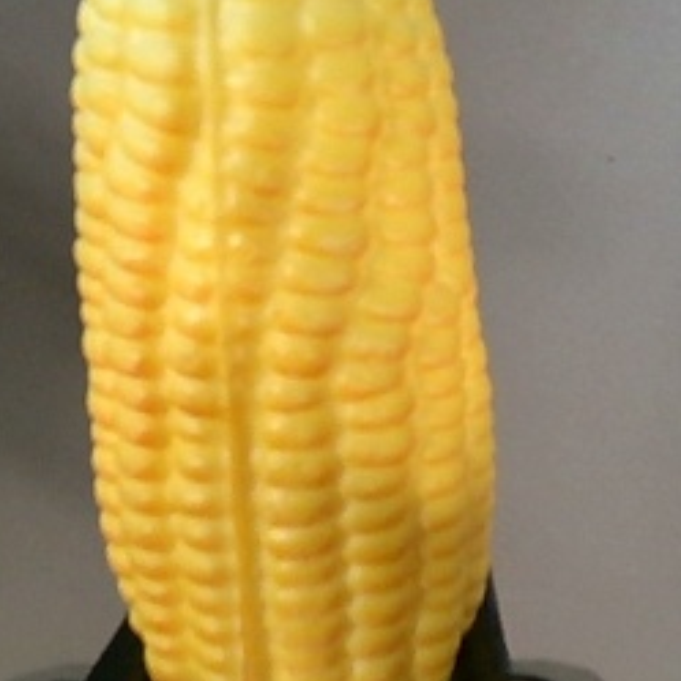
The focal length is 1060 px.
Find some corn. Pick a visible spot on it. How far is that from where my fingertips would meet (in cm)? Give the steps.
Where the fingertips would meet: pixel (322, 605), depth: about 16.4 cm
Corn: pixel (272, 236), depth: about 10.6 cm
Forward = object depth - fingertip depth = 10.6 - 16.4 = -5.8 cm
Right of the fingertips: about -0.1 cm
Down from the fingertips: about -5.8 cm
Straight-line distance = sqrt(forward^2 + right^2 + down^2) = sqrt((-5.8)^2 + (-0.1)^2 + (-5.8)^2) = 8.2 cm
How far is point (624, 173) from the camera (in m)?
0.312
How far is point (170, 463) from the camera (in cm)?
11.2
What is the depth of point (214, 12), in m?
0.102
